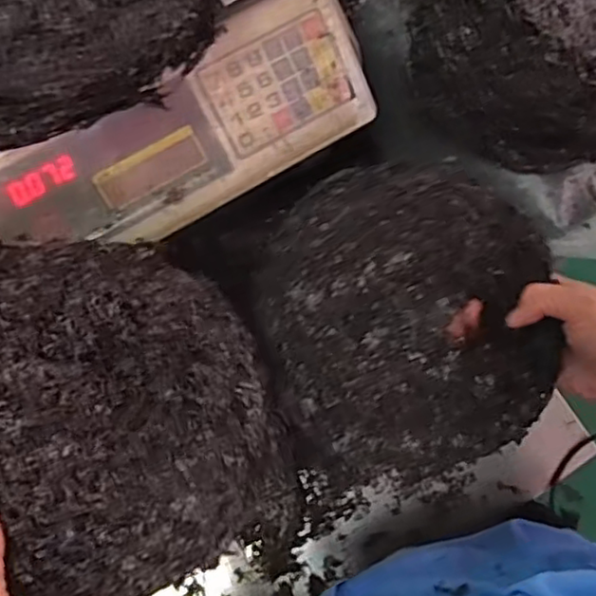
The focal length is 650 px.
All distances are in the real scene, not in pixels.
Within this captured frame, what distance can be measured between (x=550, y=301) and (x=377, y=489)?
0.329 metres

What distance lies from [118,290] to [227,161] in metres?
0.176

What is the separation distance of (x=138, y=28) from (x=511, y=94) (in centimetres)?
28.9

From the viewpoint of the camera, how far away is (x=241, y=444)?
37.1 centimetres

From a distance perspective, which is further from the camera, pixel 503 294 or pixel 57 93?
pixel 503 294

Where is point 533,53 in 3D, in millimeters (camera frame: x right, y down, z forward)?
(173, -179, 466)

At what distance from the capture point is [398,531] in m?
0.649

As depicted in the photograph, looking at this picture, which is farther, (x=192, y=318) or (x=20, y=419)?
(x=192, y=318)

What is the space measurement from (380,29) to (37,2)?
336 millimetres

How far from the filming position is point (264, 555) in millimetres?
633

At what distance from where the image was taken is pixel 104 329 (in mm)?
380

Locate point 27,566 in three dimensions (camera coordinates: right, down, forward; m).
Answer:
(-0.140, 0.139, 0.344)

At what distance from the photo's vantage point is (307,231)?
1.420ft

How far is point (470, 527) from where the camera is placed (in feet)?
2.140

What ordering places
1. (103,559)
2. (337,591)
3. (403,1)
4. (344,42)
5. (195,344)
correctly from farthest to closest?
1. (403,1)
2. (344,42)
3. (337,591)
4. (195,344)
5. (103,559)

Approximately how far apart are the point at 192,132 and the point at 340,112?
0.121 metres

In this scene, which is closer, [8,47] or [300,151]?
[8,47]

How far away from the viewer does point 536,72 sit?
47.6 cm

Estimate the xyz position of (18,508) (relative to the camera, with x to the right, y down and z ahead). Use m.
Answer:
(-0.145, 0.109, 0.345)

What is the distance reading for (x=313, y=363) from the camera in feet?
1.398

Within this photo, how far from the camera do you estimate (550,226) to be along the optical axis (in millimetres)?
559

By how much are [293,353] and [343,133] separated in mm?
209

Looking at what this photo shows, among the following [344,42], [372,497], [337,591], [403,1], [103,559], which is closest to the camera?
[103,559]
